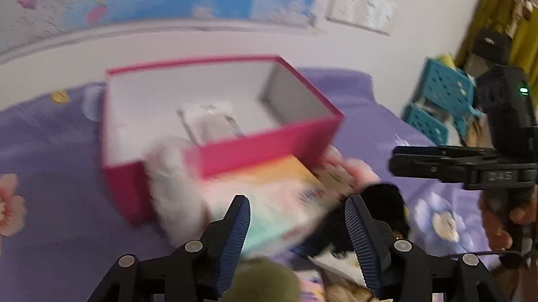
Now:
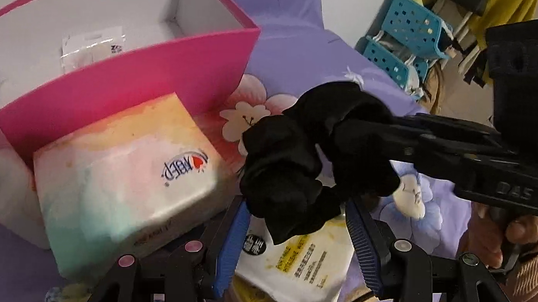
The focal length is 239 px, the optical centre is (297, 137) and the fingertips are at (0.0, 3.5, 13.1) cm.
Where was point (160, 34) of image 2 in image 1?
[262, 113]
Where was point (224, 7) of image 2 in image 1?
[315, 97]
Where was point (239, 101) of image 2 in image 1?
[325, 162]
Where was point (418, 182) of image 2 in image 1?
[453, 217]
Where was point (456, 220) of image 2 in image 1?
[483, 243]
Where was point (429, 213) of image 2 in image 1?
[462, 239]
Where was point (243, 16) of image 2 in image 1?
[330, 104]
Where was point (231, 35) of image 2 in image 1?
[325, 122]
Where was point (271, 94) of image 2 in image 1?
[345, 157]
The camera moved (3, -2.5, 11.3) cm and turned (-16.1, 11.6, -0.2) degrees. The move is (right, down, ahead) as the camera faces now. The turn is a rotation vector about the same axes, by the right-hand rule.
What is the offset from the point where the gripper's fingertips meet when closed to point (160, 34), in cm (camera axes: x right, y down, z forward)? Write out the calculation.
Match in image 1: (262, 113)
Lens distortion: too large to triangulate
Depth by eye ≈ 24.6 cm
Right of the camera ≈ -17.4 cm
Down from the camera ≈ -13.1 cm
Offset = (right, down, depth) - fingertips = (-17.4, -13.1, 24.6) - (0.0, 3.5, 13.1) = (-17.4, -16.6, 11.5) cm
If I closed now, would that point be between the fingertips? no
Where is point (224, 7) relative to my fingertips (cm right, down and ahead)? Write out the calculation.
Match in image 1: (315, 97)
Lens distortion: too large to triangulate
Depth by eye ≈ 19.2 cm
Right of the camera ≈ -6.9 cm
Down from the camera ≈ -12.2 cm
Offset = (right, down, depth) - fingertips = (-6.9, -12.2, 19.2) - (0.0, 3.5, 13.1) = (-6.9, -15.7, 6.1) cm
If I closed now, would that point be between the fingertips? no
